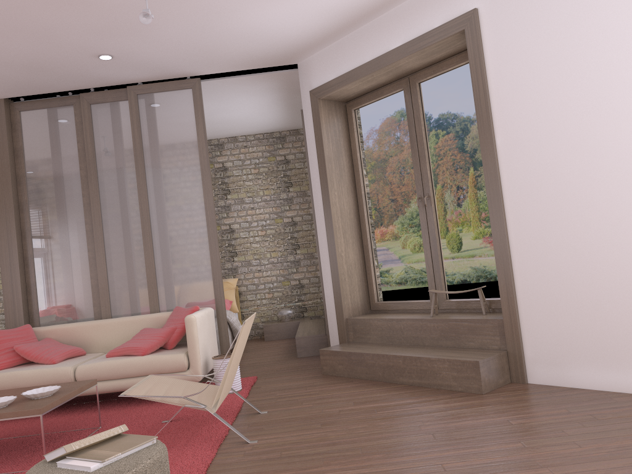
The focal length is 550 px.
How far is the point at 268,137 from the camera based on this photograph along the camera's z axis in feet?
28.8

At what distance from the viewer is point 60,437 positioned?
4.04 metres

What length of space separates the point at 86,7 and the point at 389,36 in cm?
253

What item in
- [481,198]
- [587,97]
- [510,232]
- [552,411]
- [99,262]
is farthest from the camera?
[99,262]

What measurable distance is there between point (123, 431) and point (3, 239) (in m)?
4.16

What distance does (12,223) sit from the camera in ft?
19.2

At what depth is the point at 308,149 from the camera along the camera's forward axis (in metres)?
5.88

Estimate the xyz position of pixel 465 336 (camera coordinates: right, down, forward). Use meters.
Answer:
(1.22, 0.82, 4.49)

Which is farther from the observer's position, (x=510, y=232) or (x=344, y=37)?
(x=344, y=37)

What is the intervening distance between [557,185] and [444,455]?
205 centimetres

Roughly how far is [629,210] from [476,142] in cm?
153

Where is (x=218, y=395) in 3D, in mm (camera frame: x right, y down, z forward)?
(-651, 1061, 3668)

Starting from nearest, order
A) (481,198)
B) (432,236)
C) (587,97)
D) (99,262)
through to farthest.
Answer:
(587,97), (481,198), (432,236), (99,262)

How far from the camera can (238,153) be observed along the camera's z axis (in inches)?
345

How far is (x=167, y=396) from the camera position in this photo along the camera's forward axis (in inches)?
137

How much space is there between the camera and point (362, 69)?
16.9 ft

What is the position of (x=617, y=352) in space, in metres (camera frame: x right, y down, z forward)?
(1.98, 0.76, 3.59)

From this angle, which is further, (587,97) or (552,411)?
(587,97)

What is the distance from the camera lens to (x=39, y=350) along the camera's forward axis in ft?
16.9

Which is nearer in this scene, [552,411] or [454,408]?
[552,411]

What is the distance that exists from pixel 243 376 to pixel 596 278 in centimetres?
348

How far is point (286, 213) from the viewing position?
28.6ft

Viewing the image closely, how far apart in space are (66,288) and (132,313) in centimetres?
78
